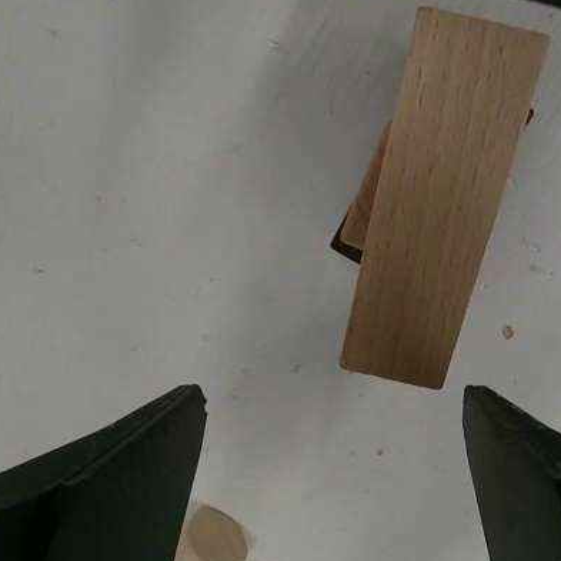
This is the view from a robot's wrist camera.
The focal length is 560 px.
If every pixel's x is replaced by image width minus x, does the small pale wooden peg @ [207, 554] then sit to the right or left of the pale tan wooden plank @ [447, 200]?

right

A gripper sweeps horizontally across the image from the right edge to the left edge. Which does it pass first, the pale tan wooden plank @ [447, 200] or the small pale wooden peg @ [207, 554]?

the pale tan wooden plank

